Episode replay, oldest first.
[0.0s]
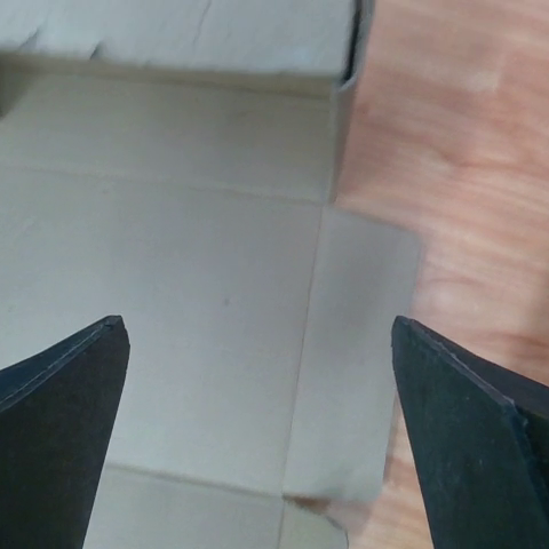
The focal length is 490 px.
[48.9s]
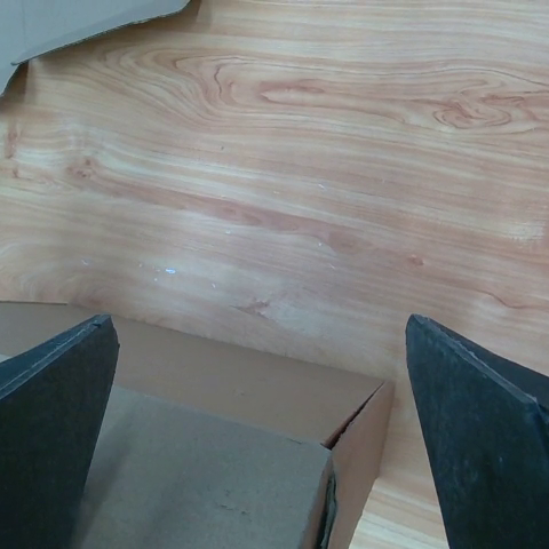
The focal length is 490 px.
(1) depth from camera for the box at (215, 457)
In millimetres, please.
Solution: roughly 134 mm
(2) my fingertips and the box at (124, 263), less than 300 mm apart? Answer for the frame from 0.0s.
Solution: yes
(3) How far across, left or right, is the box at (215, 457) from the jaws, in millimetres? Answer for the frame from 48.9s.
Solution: 6 mm to the left
